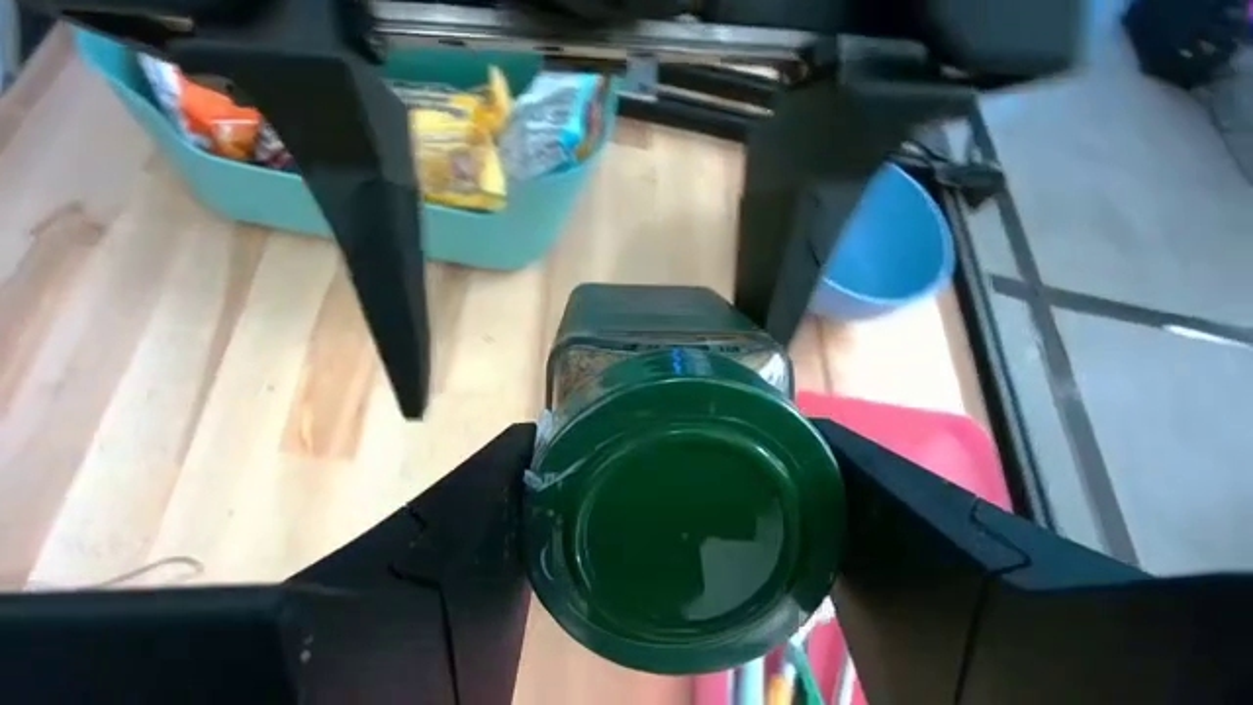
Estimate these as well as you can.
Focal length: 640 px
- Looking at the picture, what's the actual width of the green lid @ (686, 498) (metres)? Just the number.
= 0.043
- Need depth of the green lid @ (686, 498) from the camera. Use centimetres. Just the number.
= 8.4
